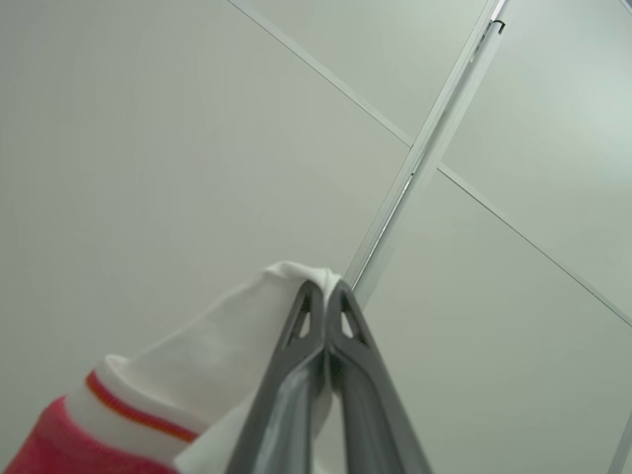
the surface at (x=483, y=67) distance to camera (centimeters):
61.3
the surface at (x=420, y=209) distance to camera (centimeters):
57.5
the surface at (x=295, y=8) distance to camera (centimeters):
54.9
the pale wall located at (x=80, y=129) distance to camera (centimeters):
44.7
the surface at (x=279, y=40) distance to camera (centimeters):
52.2
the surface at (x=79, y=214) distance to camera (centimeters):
43.9
